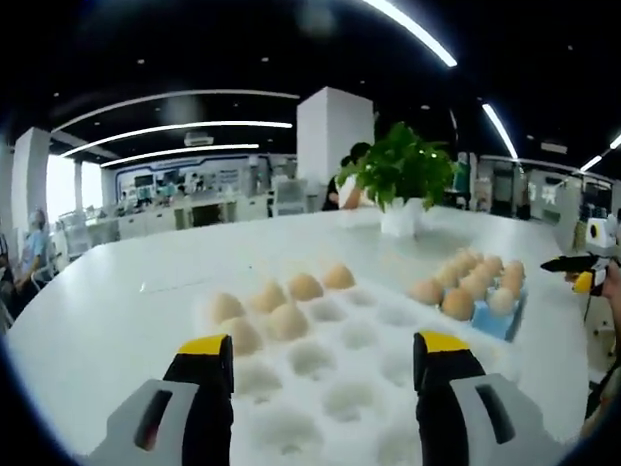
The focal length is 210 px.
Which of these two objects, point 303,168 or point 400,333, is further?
point 303,168

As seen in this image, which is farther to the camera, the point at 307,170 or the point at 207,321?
the point at 307,170

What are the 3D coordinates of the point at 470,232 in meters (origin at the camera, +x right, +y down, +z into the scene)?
(0.630, -0.005, 0.666)

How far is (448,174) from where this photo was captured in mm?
503

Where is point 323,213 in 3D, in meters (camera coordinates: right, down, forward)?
(0.069, -0.103, 1.123)

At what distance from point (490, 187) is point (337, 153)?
170.46 inches

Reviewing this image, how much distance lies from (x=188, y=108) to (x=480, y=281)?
14.723 feet

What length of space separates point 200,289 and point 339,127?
3.398 metres

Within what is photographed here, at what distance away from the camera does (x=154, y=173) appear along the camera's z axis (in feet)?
13.063

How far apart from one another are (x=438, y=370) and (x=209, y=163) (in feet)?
19.589

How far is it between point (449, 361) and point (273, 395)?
0.118 m

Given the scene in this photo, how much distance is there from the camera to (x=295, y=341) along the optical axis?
0.567 ft

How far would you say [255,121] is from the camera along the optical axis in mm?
4315

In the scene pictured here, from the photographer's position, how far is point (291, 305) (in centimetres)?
20.2

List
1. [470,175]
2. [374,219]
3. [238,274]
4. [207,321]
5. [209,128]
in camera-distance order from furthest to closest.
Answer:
1. [209,128]
2. [470,175]
3. [374,219]
4. [238,274]
5. [207,321]

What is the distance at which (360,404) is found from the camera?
106 millimetres

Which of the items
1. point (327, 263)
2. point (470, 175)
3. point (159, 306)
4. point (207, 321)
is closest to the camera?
point (207, 321)

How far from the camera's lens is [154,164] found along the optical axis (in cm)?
393.5

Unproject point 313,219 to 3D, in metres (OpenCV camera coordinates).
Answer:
(0.013, -0.060, 0.949)

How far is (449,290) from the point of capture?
8.94 inches

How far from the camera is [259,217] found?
2.671 meters

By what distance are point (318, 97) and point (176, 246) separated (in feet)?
11.416

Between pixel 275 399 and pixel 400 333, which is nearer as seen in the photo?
pixel 275 399
